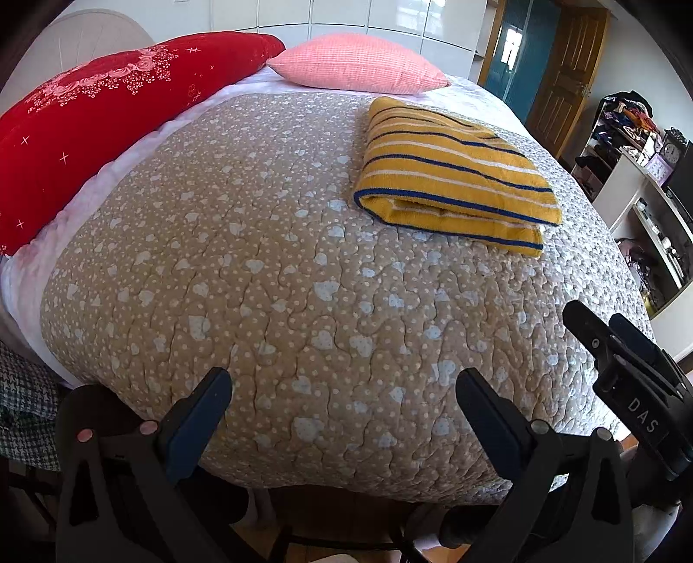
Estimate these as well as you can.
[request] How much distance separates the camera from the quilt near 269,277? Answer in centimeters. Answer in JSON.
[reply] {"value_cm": 19.8}
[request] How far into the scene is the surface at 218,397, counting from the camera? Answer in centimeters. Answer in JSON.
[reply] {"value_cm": 9.2}
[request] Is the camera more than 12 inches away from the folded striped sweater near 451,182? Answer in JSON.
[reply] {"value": false}
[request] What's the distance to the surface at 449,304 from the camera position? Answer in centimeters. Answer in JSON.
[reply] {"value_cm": 19.4}
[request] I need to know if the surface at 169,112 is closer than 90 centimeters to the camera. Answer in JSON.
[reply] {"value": true}
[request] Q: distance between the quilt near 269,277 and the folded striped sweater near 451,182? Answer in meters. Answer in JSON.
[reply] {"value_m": 0.176}
